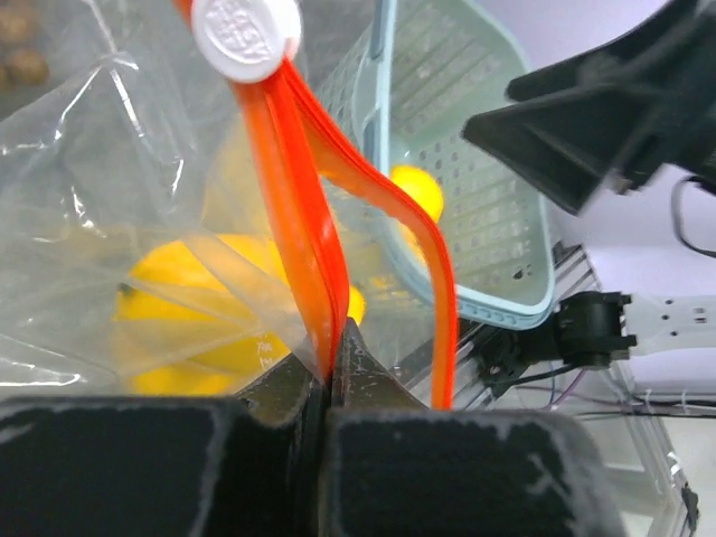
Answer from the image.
the point at (547,169) observed depth (centimeters) ... 23.5
white slider position in the image ... (246,34)
